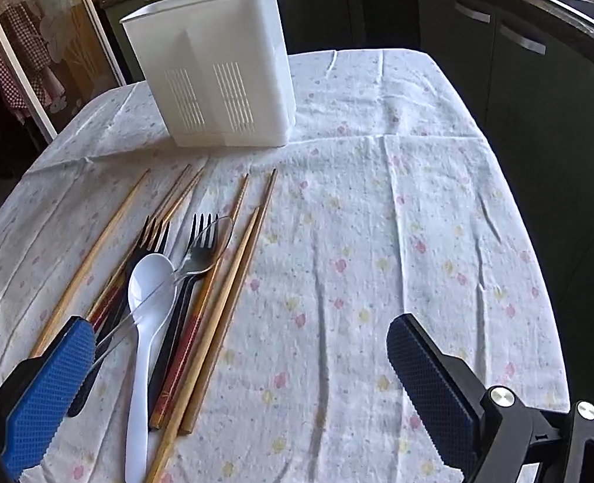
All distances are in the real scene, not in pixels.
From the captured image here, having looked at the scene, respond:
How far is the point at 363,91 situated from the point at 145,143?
275 millimetres

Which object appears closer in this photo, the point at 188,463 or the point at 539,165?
the point at 188,463

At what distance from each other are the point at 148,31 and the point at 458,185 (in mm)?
308

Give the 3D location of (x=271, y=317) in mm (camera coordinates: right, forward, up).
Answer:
(-16, 234, -50)

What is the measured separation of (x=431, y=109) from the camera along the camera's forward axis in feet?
1.21

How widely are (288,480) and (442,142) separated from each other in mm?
309

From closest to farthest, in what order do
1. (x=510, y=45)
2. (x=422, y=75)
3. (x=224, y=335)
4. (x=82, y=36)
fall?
(x=224, y=335) < (x=422, y=75) < (x=510, y=45) < (x=82, y=36)

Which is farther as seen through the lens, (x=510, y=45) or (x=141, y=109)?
(x=510, y=45)

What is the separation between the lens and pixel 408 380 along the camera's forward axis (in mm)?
100

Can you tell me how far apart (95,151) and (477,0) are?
0.81m

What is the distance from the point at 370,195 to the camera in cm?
29.5

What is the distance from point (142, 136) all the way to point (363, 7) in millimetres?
1464

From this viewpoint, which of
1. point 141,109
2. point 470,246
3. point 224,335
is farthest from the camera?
point 141,109

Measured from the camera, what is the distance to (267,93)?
0.30 meters

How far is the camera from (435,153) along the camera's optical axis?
0.32 m

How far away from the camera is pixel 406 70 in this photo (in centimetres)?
44.0

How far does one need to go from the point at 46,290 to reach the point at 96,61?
65.67 inches

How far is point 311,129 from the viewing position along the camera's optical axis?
364 millimetres

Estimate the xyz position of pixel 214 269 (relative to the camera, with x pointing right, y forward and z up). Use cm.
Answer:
(-6.0, 25.9, -2.0)

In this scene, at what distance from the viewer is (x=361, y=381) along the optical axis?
0.648 ft

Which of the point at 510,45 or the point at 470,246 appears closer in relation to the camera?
the point at 470,246

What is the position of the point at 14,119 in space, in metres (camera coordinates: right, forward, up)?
(-1.401, 1.331, 0.617)

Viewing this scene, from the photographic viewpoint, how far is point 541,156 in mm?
563
